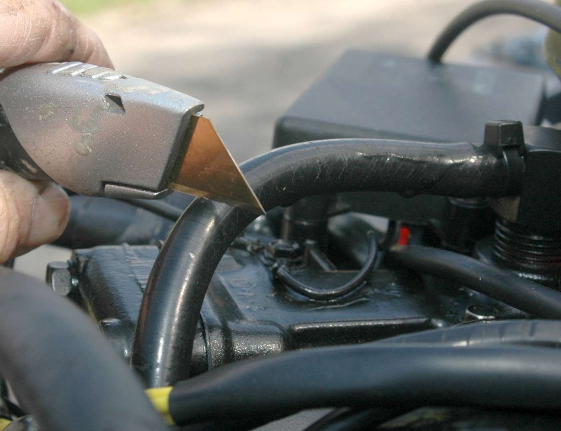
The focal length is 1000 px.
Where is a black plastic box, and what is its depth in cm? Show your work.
Location: (410, 101)
Opposite edges: (289, 108), (542, 92)
Size in pixels = sqrt((542 - 289)**2 + (108 - 92)**2) = 254 px
Real size ~ 10.4 cm
Distance from the camera = focal length * real size / size in pixels = 1000 * 10.4 / 254 = 40.9 cm
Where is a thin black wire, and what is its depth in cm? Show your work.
Location: (339, 289)
Opposite edges: (293, 289), (375, 262)
Size in pixels = sqrt((375 - 293)**2 + (289 - 262)**2) = 86 px
Real size ~ 2.7 cm
Distance from the camera = focal length * real size / size in pixels = 1000 * 2.7 / 86 = 31.4 cm
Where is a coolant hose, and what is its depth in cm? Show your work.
Location: (285, 189)
Opposite edges: (140, 313), (484, 147)
Size in pixels = sqrt((484 - 140)**2 + (313 - 147)**2) = 382 px
Real size ~ 10.4 cm
Distance from the camera = focal length * real size / size in pixels = 1000 * 10.4 / 382 = 27.2 cm
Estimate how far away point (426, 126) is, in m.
0.38
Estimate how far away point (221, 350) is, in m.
0.28
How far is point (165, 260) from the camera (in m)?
0.25
